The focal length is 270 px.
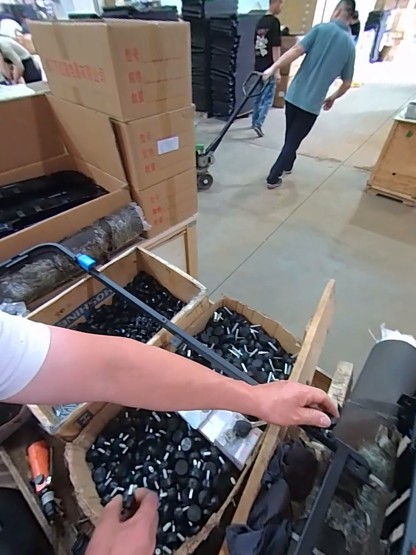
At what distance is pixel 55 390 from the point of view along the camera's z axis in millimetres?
335

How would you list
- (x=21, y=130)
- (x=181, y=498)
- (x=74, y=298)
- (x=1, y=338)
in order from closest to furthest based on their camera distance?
(x=1, y=338), (x=181, y=498), (x=74, y=298), (x=21, y=130)

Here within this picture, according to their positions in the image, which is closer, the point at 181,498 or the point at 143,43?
the point at 181,498

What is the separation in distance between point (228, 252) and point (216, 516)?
1.950 metres

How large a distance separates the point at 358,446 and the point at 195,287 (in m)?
0.572

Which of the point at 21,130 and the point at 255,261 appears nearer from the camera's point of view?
the point at 21,130

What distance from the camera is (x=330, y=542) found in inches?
16.74

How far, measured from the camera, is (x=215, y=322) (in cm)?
84.8

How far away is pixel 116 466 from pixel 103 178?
1153 mm

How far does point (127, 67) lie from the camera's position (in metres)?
0.896

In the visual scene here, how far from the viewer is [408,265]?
2017 millimetres

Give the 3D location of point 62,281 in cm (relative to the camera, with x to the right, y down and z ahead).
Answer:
(-51.6, 1.3, 95.5)

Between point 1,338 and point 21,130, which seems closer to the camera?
point 1,338

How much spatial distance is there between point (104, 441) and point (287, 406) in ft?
1.493

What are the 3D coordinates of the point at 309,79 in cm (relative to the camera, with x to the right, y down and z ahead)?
(81.4, -159.2, 216.0)

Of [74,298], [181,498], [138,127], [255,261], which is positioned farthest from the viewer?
[255,261]

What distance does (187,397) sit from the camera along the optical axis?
43.1 cm

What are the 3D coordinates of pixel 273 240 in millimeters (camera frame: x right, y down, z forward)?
(580, -326, 2390)

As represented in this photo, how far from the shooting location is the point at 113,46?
2.799 feet

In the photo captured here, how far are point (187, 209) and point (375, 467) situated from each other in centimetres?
122.8

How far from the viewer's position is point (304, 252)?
2311 mm

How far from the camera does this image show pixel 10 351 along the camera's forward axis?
0.959 feet

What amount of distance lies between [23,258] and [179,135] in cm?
79.1
